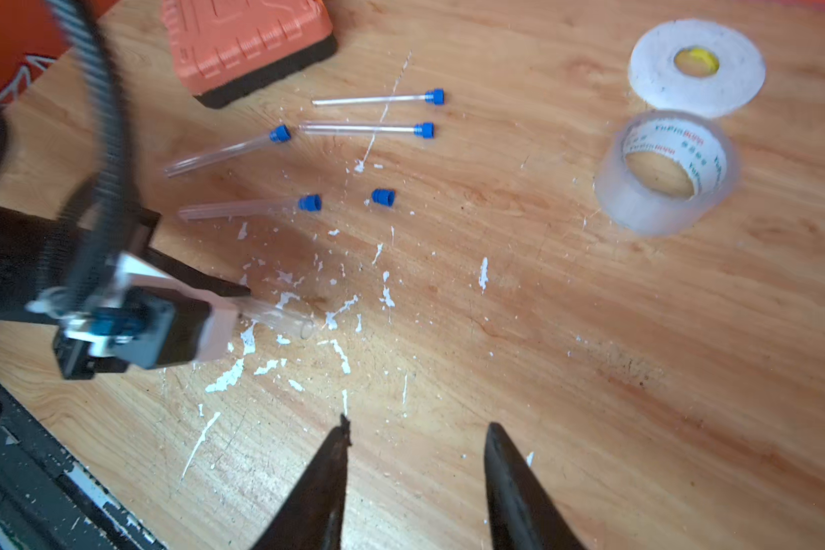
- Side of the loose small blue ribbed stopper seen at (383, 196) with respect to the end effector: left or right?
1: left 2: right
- 1
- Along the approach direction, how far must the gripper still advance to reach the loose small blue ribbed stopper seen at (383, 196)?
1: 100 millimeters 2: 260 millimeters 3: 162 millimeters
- 2
